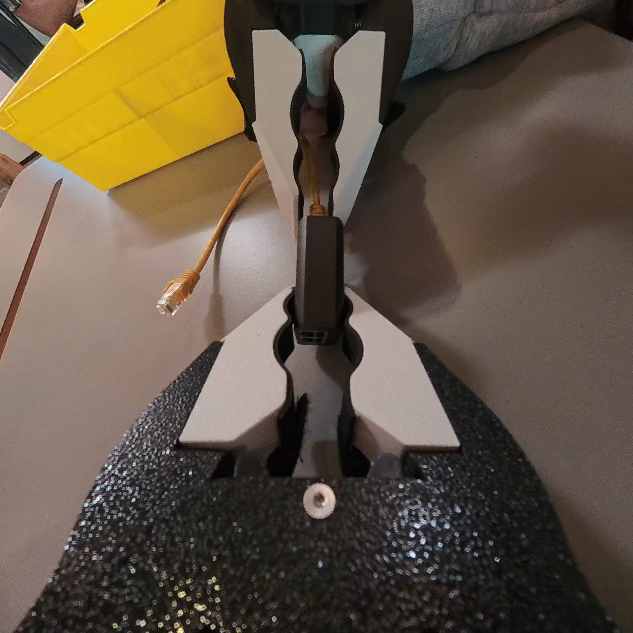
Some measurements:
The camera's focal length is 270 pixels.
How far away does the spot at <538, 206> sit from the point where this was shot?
~144 millimeters.
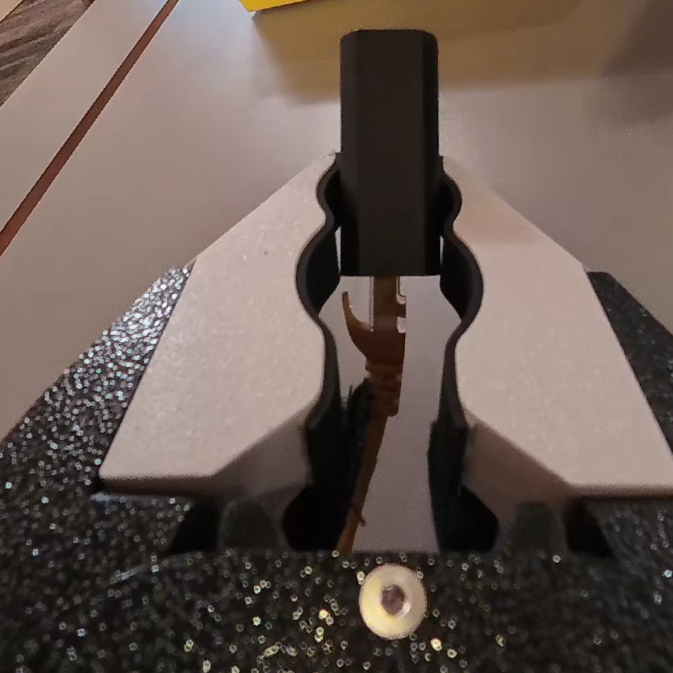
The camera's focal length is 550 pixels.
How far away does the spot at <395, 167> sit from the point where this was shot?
~106 millimeters.
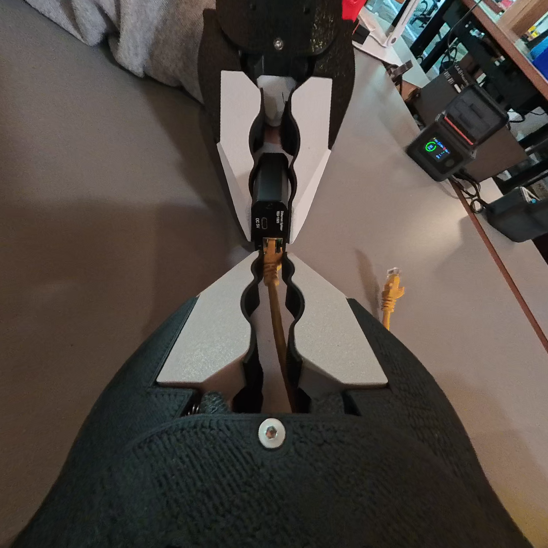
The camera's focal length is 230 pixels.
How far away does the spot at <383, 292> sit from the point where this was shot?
~201 millimeters.
